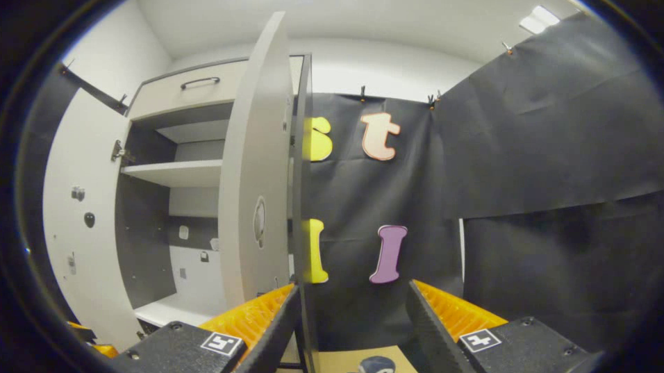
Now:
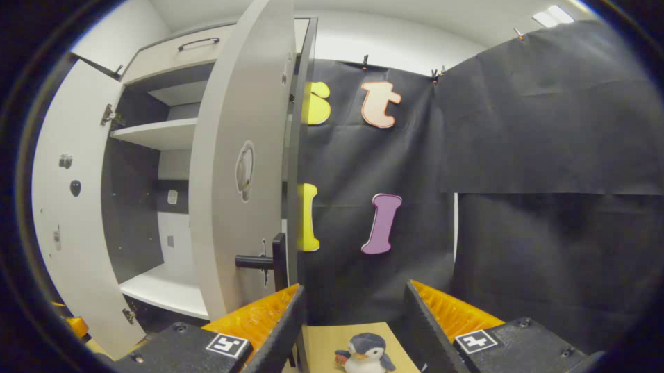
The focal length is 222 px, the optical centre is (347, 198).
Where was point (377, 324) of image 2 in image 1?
[388, 347]
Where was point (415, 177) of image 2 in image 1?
[419, 206]
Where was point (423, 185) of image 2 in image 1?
[427, 213]
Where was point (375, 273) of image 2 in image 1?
[384, 301]
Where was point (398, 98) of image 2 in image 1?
[397, 129]
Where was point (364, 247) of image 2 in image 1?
[373, 277]
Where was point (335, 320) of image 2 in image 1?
[345, 346]
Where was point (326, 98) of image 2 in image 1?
[327, 134]
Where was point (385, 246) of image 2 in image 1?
[393, 275]
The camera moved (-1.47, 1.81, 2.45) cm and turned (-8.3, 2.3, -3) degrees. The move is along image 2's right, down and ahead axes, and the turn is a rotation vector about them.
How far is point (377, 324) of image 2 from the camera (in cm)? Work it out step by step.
Same point in image 1: (388, 347)
Lens distortion: too large to triangulate
Estimated depth ≈ 90.7 cm
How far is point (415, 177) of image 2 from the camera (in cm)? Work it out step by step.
Same point in image 1: (419, 206)
Lens distortion: small
With the camera's turn undone = (419, 206) rotated by (8.3, -2.3, 3) degrees = (410, 177)
Shift in x = 410 - 415 = -5 px, too small to triangulate
Estimated depth ≈ 94.2 cm
